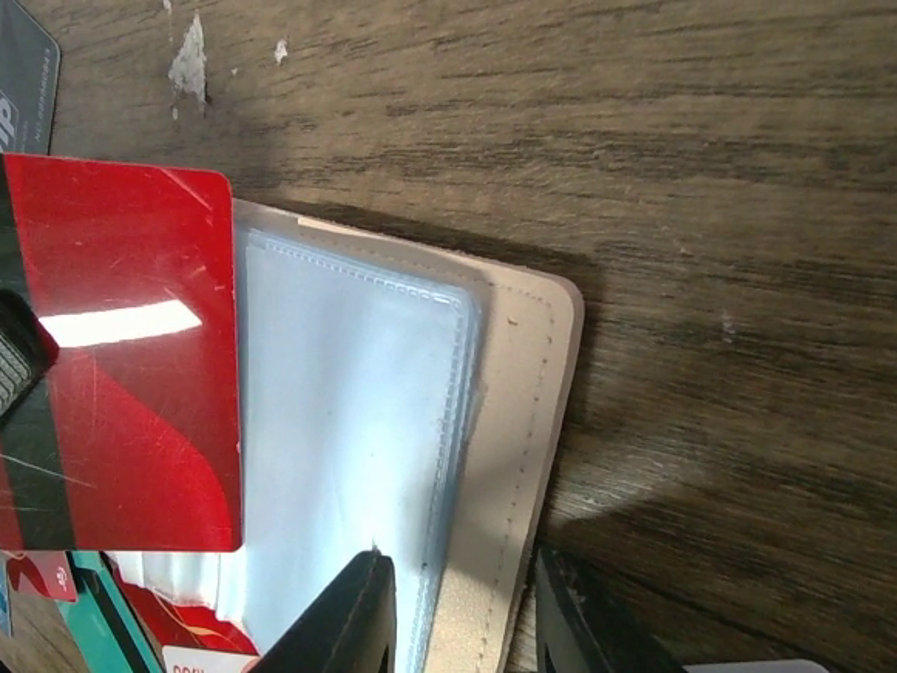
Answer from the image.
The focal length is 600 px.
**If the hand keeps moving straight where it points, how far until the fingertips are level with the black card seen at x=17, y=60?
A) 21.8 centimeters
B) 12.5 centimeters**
B) 12.5 centimeters

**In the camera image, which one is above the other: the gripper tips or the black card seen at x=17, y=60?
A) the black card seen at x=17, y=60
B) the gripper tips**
A) the black card seen at x=17, y=60

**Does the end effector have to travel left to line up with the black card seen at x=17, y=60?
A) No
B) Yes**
B) Yes

